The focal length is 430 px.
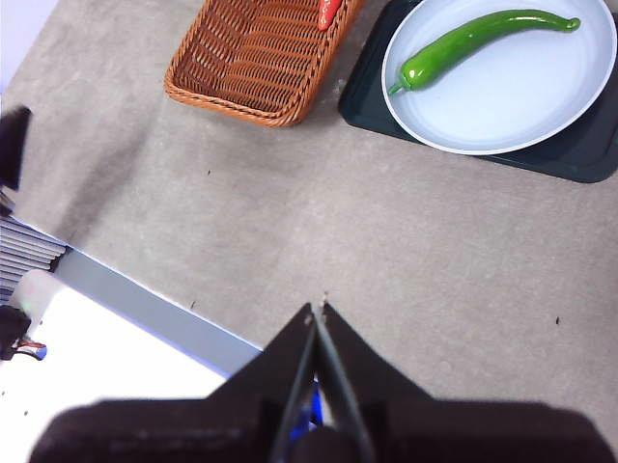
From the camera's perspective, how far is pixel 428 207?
16.12 inches

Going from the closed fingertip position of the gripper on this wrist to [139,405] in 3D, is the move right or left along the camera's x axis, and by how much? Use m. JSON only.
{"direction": "left", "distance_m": 0.024}

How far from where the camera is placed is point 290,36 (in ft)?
1.73

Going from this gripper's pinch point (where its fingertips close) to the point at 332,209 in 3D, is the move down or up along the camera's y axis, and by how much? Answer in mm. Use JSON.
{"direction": "up", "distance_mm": 51}

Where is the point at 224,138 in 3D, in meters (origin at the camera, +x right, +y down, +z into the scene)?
(-0.112, -0.112, 0.531)

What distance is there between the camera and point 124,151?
0.59 meters

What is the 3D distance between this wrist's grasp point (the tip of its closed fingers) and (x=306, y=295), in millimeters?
309

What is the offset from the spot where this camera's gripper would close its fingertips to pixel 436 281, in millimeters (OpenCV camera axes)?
(106, 16, 263)

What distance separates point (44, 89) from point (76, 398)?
0.50 metres

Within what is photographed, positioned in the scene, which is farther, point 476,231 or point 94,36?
point 94,36

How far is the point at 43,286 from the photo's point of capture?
58.7cm

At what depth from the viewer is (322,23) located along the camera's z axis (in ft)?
1.55

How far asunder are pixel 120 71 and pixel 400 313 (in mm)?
542

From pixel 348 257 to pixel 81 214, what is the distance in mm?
384

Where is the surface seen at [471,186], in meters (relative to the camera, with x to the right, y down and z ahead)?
(0.142, -0.040, 0.400)

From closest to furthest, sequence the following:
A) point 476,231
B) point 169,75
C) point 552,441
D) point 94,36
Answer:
point 552,441
point 476,231
point 169,75
point 94,36

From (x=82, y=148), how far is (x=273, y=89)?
0.31m

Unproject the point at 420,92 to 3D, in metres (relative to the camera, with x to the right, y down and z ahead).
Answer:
(0.104, -0.139, 0.439)

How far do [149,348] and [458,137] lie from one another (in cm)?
40.0

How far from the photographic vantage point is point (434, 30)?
1.449 ft

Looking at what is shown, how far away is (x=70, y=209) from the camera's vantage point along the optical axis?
597 millimetres

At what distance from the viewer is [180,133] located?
22.11 inches

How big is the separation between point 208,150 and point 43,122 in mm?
334

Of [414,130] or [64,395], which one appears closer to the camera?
[414,130]

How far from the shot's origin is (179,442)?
52 millimetres

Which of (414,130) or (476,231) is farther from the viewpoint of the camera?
(414,130)

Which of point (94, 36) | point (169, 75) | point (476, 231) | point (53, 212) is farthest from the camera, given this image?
point (94, 36)
